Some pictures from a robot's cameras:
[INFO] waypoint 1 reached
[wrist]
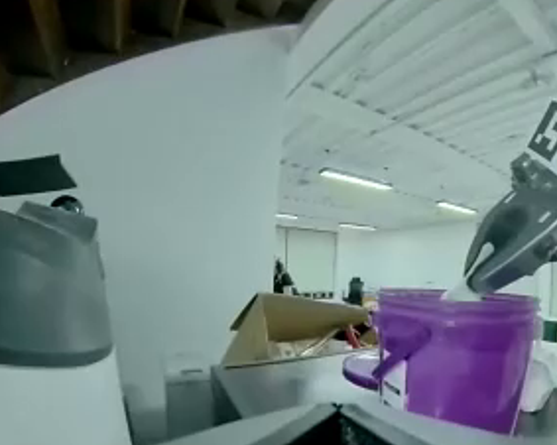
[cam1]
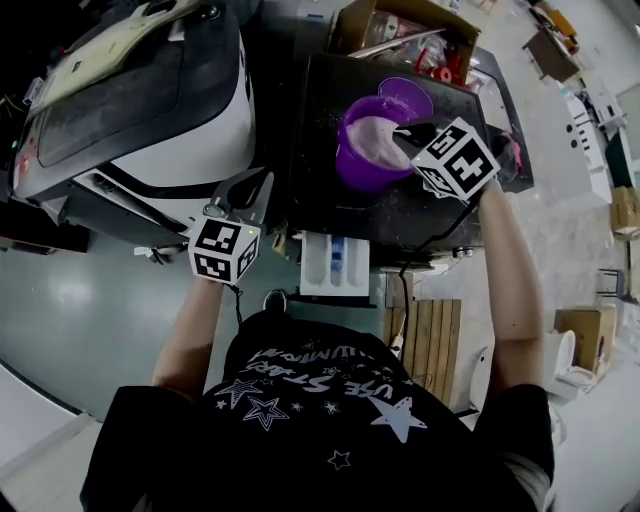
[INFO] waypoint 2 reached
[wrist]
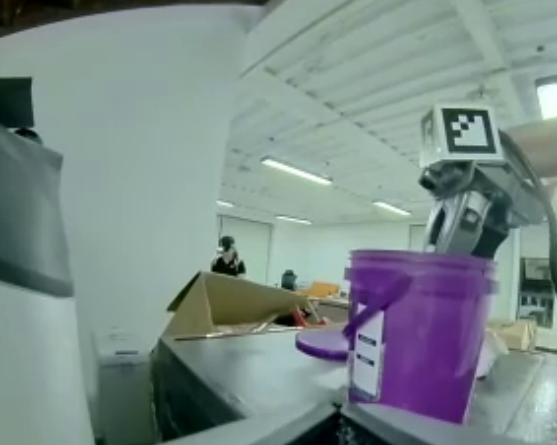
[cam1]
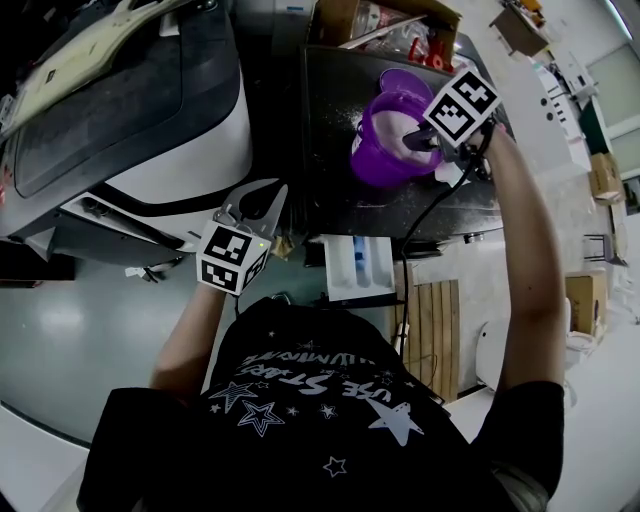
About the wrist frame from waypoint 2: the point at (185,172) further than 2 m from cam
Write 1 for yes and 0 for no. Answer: 0
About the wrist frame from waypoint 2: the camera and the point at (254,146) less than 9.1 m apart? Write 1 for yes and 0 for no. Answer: 1
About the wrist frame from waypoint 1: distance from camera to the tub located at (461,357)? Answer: The camera is 0.19 m from the tub located at (461,357).
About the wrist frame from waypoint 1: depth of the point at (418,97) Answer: About 2.39 m.
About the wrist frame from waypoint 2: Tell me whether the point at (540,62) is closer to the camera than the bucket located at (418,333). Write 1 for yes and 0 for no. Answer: 0
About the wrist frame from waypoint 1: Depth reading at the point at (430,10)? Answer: That's 1.47 m.
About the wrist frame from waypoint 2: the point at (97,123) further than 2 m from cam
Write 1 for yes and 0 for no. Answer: 0
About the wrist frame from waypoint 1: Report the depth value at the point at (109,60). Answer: Approximately 1.22 m.
